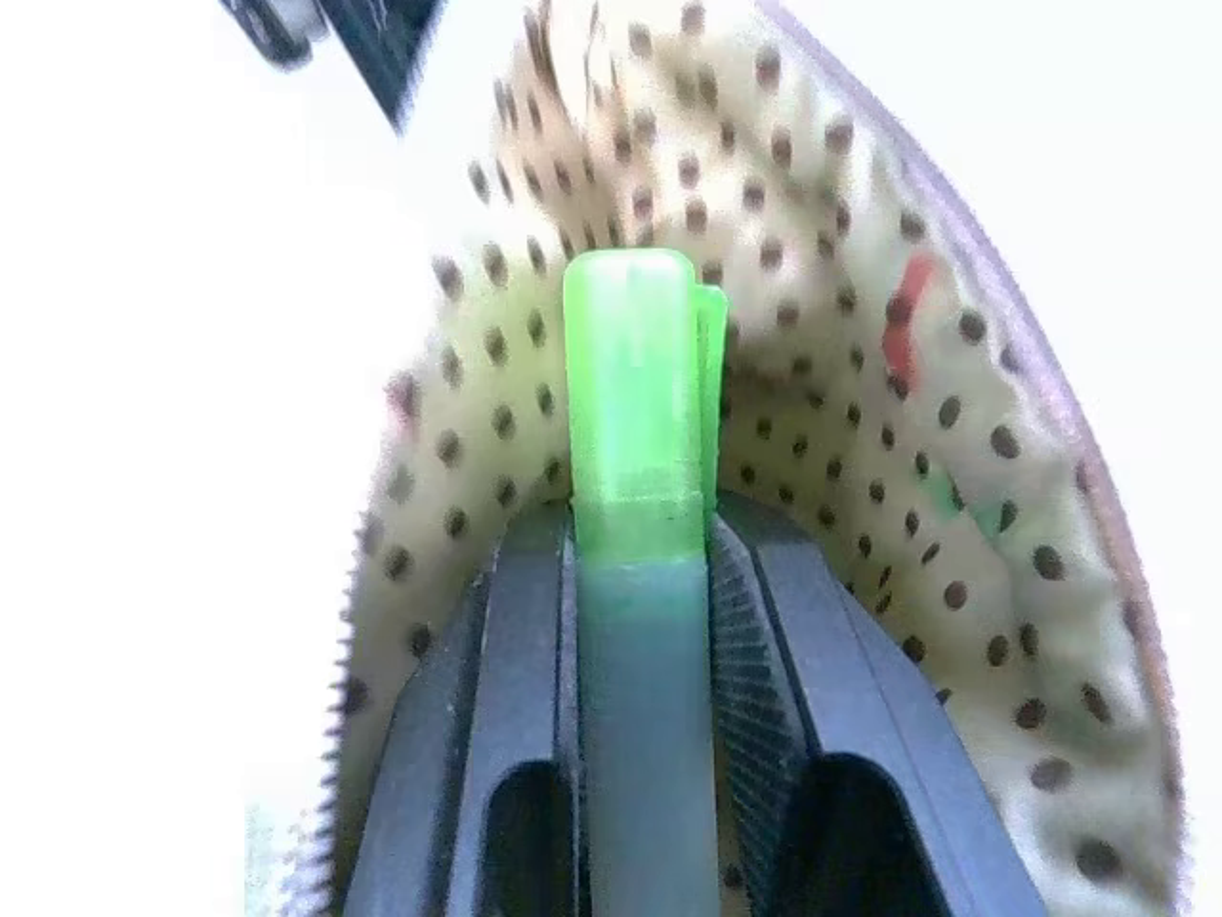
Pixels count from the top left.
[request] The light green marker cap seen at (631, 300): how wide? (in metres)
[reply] 0.015 metres
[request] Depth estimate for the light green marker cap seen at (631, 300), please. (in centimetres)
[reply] 8.4 centimetres
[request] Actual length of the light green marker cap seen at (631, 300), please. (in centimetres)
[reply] 3.5 centimetres
